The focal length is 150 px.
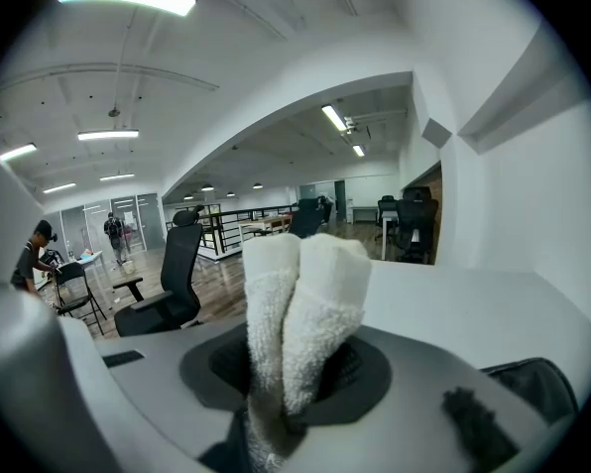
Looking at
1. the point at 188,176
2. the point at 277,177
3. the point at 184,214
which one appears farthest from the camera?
the point at 277,177

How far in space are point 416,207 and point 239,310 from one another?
7.615ft

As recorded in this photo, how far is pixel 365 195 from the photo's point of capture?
18.261ft

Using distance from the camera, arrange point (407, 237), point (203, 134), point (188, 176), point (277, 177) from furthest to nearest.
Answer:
point (277, 177), point (188, 176), point (203, 134), point (407, 237)

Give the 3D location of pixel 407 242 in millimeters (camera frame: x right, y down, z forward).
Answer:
(1411, 67, 1656)

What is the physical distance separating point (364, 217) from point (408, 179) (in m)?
2.474

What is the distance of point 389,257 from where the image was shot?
2.397 metres

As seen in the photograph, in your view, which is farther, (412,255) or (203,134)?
(203,134)

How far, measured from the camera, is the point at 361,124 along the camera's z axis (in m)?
2.838

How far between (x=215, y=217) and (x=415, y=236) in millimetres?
3608

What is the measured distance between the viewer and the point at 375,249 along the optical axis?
9.577ft

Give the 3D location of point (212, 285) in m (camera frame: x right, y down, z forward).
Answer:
(-1.251, 0.734, 2.018)

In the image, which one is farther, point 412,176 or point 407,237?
point 412,176

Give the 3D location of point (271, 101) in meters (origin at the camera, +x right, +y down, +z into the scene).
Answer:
(-0.282, -1.662, 1.473)

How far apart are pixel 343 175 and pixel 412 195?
4.790 metres

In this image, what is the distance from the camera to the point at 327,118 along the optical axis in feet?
11.285

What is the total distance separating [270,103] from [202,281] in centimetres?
274.6

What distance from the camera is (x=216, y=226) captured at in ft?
10.377

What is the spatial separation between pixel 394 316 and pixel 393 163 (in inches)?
252.72

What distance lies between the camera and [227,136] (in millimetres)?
1997

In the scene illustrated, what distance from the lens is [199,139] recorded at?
2.494 metres

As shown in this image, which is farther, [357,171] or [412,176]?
[357,171]

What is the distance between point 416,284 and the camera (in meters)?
0.351
